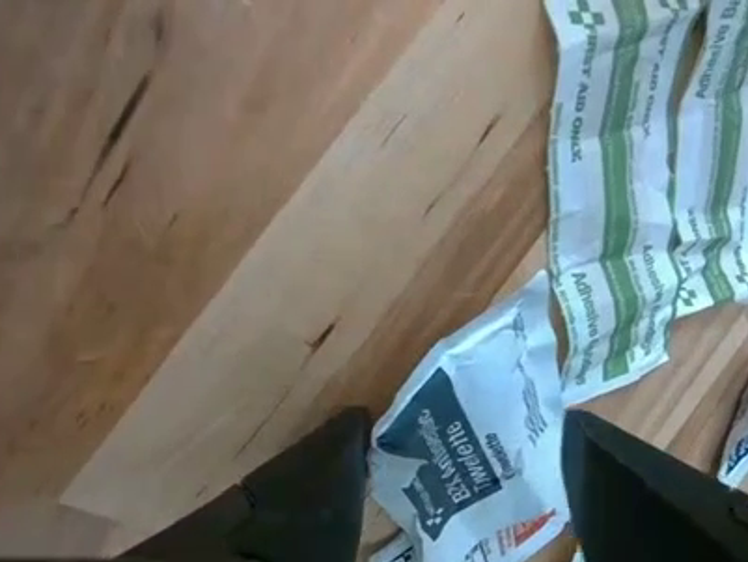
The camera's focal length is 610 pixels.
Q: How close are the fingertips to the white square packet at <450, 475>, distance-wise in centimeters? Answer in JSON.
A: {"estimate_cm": 0.7}
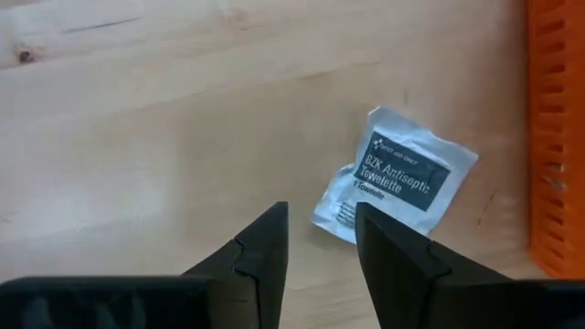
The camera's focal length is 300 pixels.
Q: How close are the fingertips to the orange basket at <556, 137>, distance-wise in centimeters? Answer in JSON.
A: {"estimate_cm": 9.2}
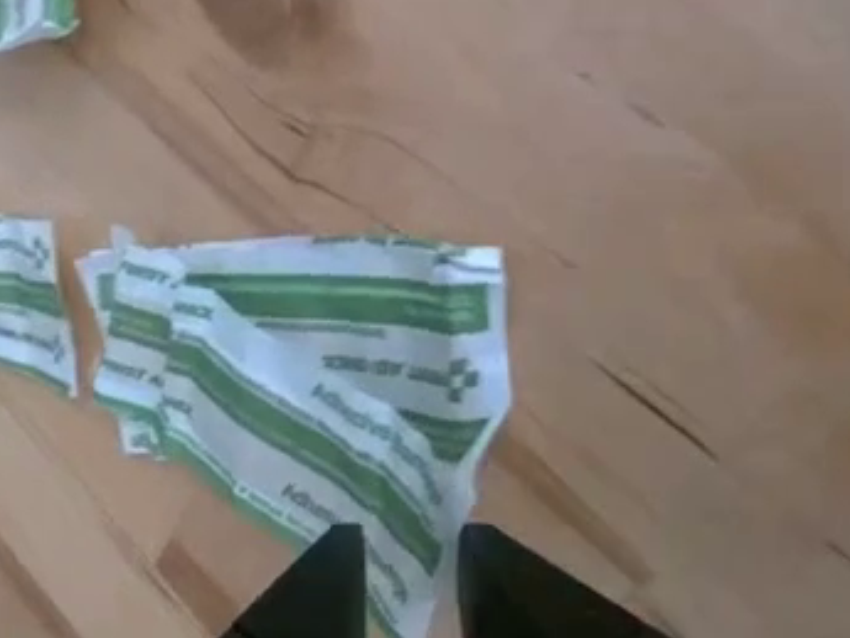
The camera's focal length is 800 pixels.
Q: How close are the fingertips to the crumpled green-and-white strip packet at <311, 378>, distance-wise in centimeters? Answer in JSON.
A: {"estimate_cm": 3.8}
